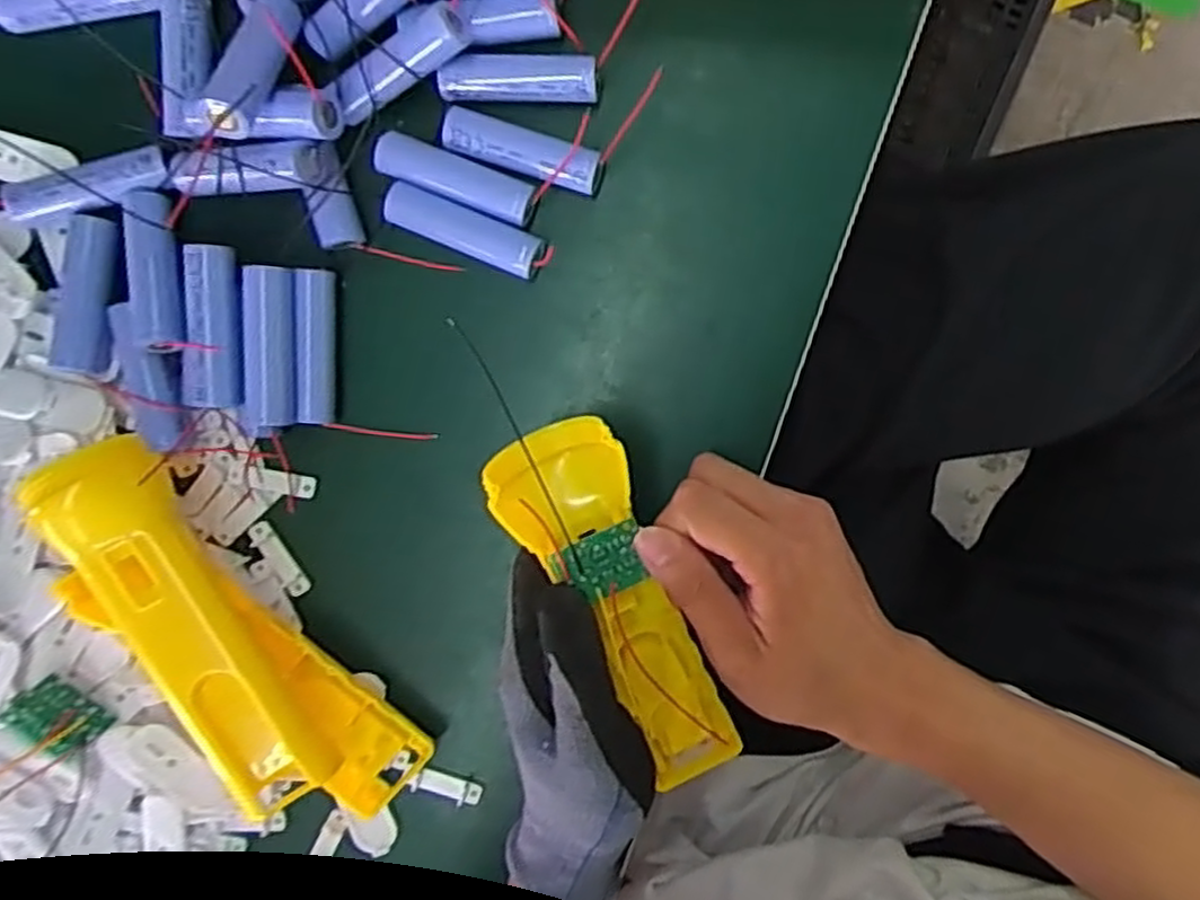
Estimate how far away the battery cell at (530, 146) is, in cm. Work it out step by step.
Edges: (442, 123), (597, 175)
Real span ≈ 7.0 cm
Span in the image = √((597 - 442)² + (175 - 123)²) = 163 px
Focal length ≈ 840 px
Distance from the camera = focal length × real span / span in the image = 840 × 7.0 / 163 = 36.1 cm
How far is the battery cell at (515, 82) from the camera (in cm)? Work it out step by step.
Edges: (435, 77), (597, 79)
Real span ≈ 6.9 cm
Span in the image = √((597 - 435)² + (79 - 77)²) = 162 px
Distance from the camera = focal length × real span / span in the image = 840 × 6.9 / 162 = 35.8 cm
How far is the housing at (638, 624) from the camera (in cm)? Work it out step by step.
Edges: (534, 432), (704, 773)
Real span ≈ 15.3 cm
Span in the image = √((704 - 534)² + (773 - 432)²) = 381 px
Distance from the camera = focal length × real span / span in the image = 840 × 15.3 / 381 = 33.7 cm
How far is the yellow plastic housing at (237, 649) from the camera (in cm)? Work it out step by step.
Edges: (40, 467), (374, 815)
Real span ≈ 19.8 cm
Span in the image = √((374 - 40)² + (815 - 467)²) = 482 px
Distance from the camera = focal length × real span / span in the image = 840 × 19.8 / 482 = 34.5 cm
